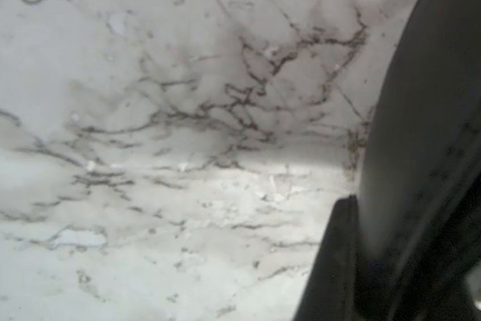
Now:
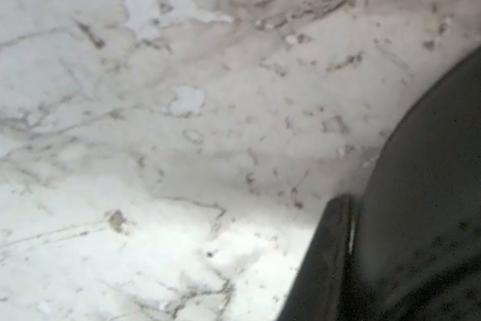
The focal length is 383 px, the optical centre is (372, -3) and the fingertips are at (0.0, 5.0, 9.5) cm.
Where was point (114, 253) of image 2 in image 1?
out of view
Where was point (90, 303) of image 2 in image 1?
[182, 27]
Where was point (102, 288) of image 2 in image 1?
[209, 6]
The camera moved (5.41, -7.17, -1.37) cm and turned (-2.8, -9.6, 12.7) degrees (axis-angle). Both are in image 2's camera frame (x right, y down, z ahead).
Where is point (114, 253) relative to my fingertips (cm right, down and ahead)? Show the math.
Match in image 1: out of view, so can't triangulate
Depth by eye ≈ 10.1 cm
Right of the camera ≈ -6.8 cm
Down from the camera ≈ 6.3 cm
From the fingertips = (right, down, depth) - fingertips = (-6.8, 6.3, 10.1) - (0.0, 5.0, 9.5) = (-6.8, 1.3, 0.6) cm
Would the fingertips close on that exact spot? no
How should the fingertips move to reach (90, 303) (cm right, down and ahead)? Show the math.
Match in image 1: (182, 27)
Lens distortion: small
With the camera's turn undone = (182, 27) rotated by (2.8, 9.6, -12.7) degrees = (265, 38)
Disparity in y = 38 - 303 = -265 px
Pixels from centre = 38 - (-3) = 41 px
Depth = (focal length · move down - pixels from centre · move ahead) / disparity = (383 · (-7.17) - 41 · (-1.37)) / (-265) = (-2746.11 - (-56.17)) / (-265) = -2689.94 / (-265) = 10.2 cm
Right of the camera ≈ -7.6 cm
Down from the camera ≈ 7.6 cm
From the fingertips = (right, down, depth) - fingertips = (-7.6, 7.6, 10.2) - (0.0, 5.0, 9.5) = (-7.6, 2.6, 0.7) cm
Would the fingertips close on that exact spot? no
